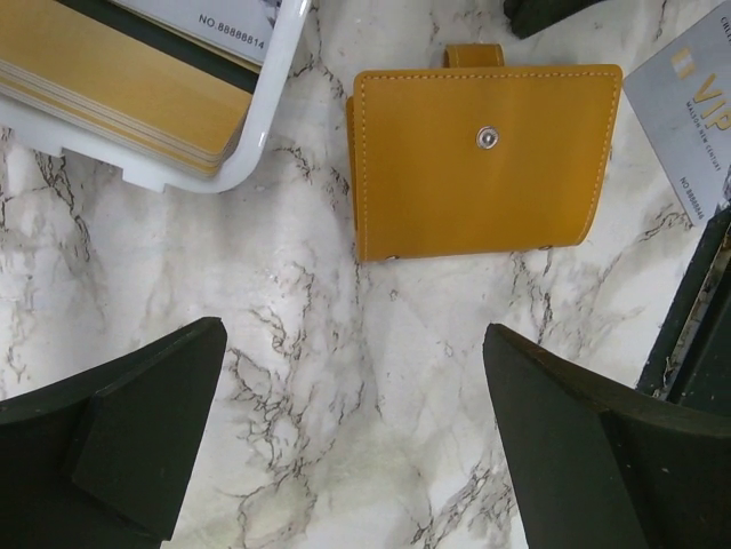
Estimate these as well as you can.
Input: How much farther forward along the approach axis is the white basket at pixel (39,130) than the fingertips?
Output: 0.049 m
Input: How far is the card holder at pixel (478,154) from where the fingertips are?
Output: 0.089 m
Input: Please report the distance between the fingertips and the silver VIP card at pixel (679,92).
Output: 0.186 m
Input: Lateral offset direction of the white basket at pixel (39,130) relative to the TCP: left or right?
Output: left
